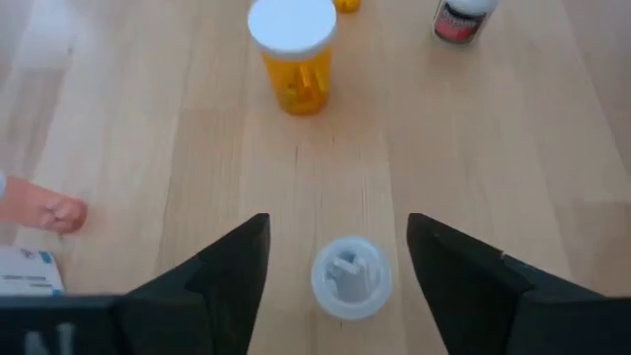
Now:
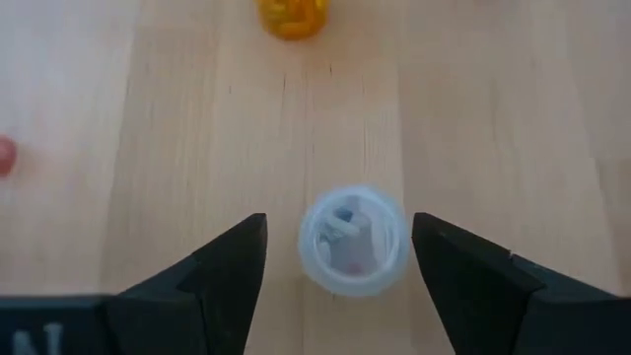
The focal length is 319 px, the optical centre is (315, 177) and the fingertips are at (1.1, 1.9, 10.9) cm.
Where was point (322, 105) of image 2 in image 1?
[327, 168]
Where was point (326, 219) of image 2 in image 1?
[332, 261]
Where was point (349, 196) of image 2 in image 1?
[349, 244]
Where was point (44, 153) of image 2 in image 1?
[107, 211]
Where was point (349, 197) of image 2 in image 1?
[349, 245]
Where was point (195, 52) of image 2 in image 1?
[227, 127]
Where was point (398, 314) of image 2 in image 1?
[393, 336]
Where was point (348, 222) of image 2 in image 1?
[350, 262]
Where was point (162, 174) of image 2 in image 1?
[201, 224]
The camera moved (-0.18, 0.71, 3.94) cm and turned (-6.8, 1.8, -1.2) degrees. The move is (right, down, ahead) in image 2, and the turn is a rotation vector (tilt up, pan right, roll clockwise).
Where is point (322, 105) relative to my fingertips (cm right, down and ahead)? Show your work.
Match in image 1: (327, 168)
Lens distortion: small
With the camera's turn undone = (327, 168) rotated by (6.8, -1.8, 1.2) degrees = (318, 130)
Parallax in y = 130 − 105 = 25 px
Pixels from centre = 130 − 177 = -47 px
Depth = (focal length × move down − pixels from centre × move ahead) / parallax = (319 × 0.71 − (-47) × 3.94) / 25 = (226.49 − (-185.18)) / 25 = 411.67 / 25 = 16.5 cm
Right of the camera = (x − centre x) × depth / focal length = (322 − 315) × 16.5 / 319 = 0.4 cm
Down from the camera = (y − centre y) × depth / focal length = (105 − 177) × 16.5 / 319 = -3.7 cm
From the fingertips = (right, down, depth) − fingertips = (0.4, -3.7, 16.5) − (1.1, 1.9, 10.9) = (-0.7, -5.6, 5.6) cm
Between the fingers? no
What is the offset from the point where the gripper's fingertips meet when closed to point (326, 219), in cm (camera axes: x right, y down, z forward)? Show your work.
Match in image 1: (332, 261)
Lens distortion: small
With the camera's turn undone = (332, 261) rotated by (6.8, -1.8, 1.2) degrees = (320, 222)
Parallax in x = 320 − 326 = -6 px, too small to triangulate
Depth ≈ 9.4 cm
Right of the camera = (x − centre x) × depth / focal length = (326 − 315) × 9.4 / 319 = 0.3 cm
Down from the camera = (y − centre y) × depth / focal length = (219 − 177) × 9.4 / 319 = 1.2 cm
From the fingertips = (right, down, depth) − fingertips = (0.3, 1.2, 9.4) − (1.1, 1.9, 10.9) = (-0.8, -0.7, -1.5) cm
Between the fingers? maybe
